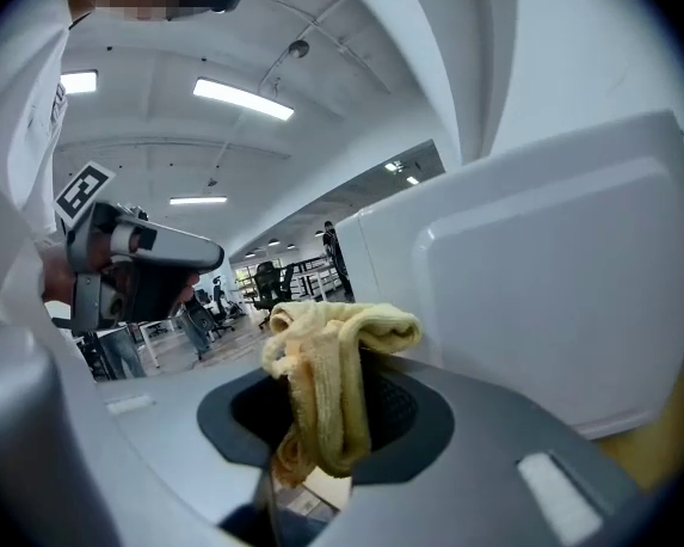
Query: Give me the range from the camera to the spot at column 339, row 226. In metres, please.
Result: 0.159
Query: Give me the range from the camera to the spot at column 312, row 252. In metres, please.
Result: 5.178
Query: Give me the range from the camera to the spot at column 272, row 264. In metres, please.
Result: 3.304
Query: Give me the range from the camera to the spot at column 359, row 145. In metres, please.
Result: 2.502
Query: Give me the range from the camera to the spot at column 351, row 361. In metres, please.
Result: 0.079
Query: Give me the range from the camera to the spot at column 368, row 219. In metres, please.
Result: 0.140
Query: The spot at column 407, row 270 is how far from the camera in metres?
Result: 0.128
